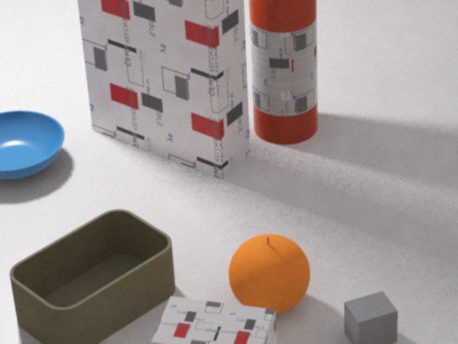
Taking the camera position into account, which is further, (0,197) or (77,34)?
(77,34)

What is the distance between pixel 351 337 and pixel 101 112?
0.466 metres

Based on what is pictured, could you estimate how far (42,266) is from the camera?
1498 mm

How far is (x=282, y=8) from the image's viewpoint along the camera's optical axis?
5.330 feet

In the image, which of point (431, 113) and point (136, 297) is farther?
point (431, 113)

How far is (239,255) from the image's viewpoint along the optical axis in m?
1.460

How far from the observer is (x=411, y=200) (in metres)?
1.631

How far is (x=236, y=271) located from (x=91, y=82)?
0.379 metres

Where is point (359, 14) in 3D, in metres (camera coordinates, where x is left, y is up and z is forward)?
(-0.173, 0.208, 1.970)

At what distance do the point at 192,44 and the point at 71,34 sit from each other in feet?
1.329

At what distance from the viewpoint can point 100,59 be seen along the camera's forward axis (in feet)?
5.573

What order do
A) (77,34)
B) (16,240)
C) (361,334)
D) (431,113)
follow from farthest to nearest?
(77,34), (431,113), (16,240), (361,334)

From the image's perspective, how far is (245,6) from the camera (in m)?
2.001

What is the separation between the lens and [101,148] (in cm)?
173.9

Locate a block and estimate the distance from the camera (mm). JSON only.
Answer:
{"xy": [371, 319], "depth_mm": 1414}

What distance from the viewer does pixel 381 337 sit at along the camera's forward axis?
56.40 inches

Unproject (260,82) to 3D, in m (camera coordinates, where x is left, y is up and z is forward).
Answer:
(-0.036, 0.102, 1.693)

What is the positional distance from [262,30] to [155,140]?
0.599ft
